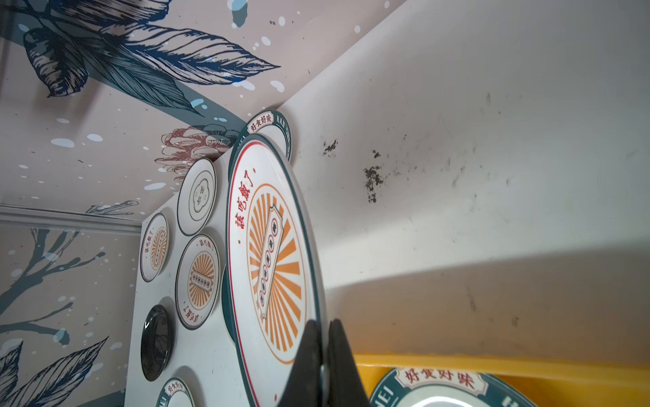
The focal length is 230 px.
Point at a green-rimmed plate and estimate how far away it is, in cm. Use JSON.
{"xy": [409, 386], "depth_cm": 22.0}
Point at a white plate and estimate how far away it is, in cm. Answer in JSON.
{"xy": [199, 267], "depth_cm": 50.3}
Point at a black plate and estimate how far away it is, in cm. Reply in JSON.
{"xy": [156, 342], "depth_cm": 53.7}
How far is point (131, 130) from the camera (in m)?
0.468
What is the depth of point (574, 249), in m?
0.185
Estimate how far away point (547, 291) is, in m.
0.189
